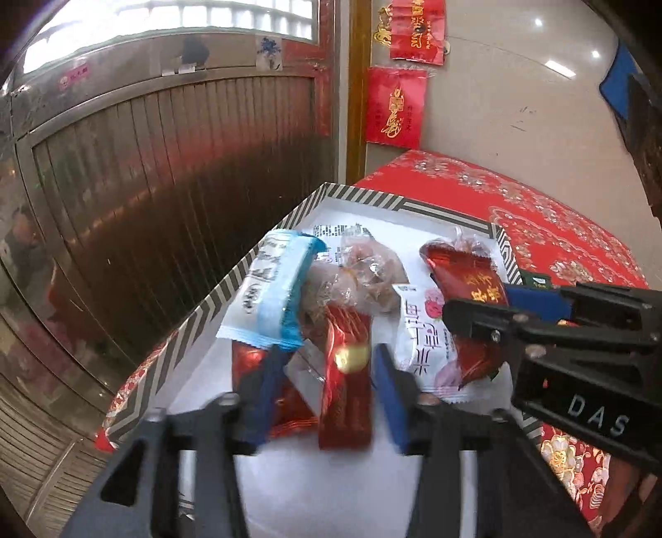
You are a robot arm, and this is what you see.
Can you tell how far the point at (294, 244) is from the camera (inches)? 5.8 in
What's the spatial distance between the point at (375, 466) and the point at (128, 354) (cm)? 42.1 cm
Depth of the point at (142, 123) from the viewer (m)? 0.224 m
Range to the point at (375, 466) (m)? 0.112 m
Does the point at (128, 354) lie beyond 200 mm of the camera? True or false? true
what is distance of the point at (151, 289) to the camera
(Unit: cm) 34.4 cm
